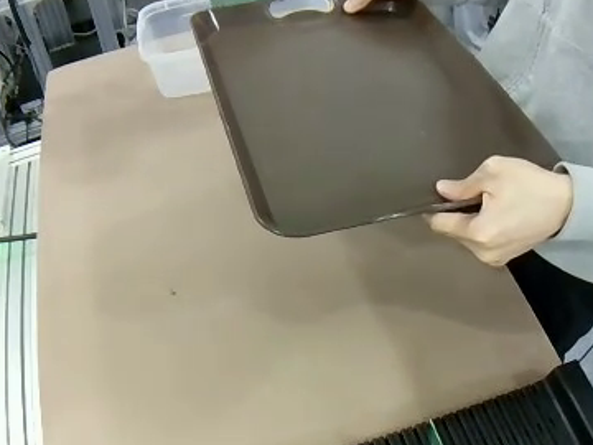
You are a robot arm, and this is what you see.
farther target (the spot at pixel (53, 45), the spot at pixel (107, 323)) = the spot at pixel (53, 45)
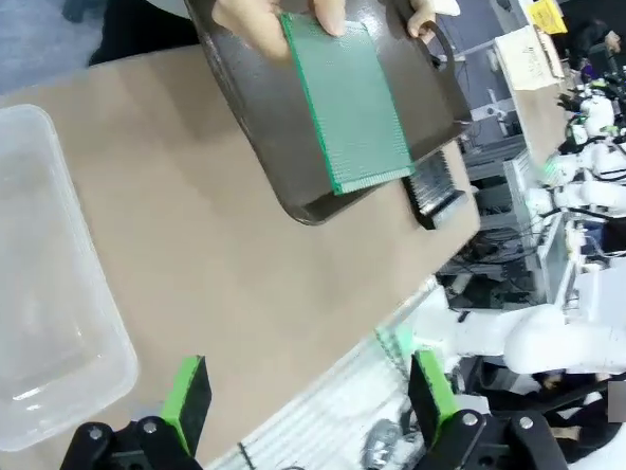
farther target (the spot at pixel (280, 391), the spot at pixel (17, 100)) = the spot at pixel (280, 391)
